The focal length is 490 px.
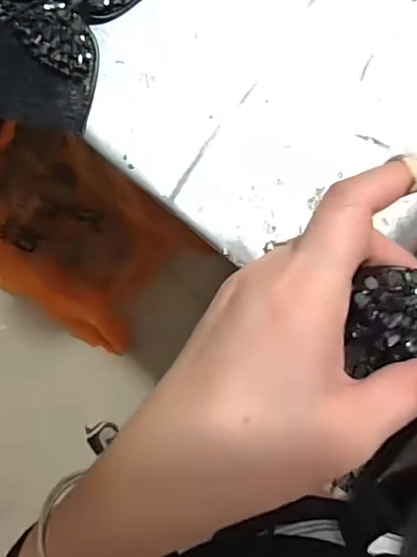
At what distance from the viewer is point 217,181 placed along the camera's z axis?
0.33m

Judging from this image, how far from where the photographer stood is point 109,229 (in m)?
0.94

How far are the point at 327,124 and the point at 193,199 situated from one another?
102 mm

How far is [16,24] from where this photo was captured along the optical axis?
0.952 ft

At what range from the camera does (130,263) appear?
95.3 cm

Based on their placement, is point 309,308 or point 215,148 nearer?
point 309,308

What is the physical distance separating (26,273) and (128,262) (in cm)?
22.2

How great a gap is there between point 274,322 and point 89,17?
268 mm

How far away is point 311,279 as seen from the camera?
174 mm

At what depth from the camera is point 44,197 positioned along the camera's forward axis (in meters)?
0.94

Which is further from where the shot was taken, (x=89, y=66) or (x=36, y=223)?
(x=36, y=223)

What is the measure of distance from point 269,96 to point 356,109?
0.06 m

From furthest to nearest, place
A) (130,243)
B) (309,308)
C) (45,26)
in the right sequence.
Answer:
(130,243), (45,26), (309,308)

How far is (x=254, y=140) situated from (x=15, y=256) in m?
0.79

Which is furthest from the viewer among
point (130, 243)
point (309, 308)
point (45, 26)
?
point (130, 243)

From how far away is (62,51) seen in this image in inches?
12.16

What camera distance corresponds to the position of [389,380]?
0.635 ft

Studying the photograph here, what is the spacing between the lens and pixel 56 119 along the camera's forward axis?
313mm

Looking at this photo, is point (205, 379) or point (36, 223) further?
point (36, 223)

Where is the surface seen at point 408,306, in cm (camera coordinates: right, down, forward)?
(7.5, 0.9, 20.1)

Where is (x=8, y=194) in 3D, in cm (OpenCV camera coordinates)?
(-39.9, -16.6, 93.9)

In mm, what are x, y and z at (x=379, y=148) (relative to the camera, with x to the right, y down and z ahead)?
(109, -85, 323)

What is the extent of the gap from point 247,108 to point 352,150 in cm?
7.3
